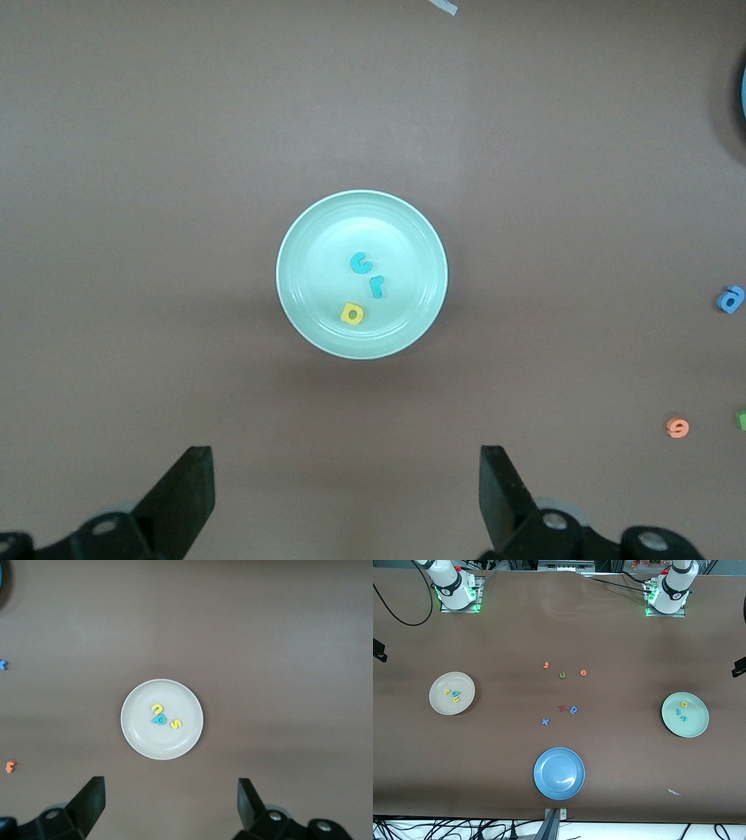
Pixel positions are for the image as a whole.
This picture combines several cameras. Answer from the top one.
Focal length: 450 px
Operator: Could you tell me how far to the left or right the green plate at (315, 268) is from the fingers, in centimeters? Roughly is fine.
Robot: left by 6
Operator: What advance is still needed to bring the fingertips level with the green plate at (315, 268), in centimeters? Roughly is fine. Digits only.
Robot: 38
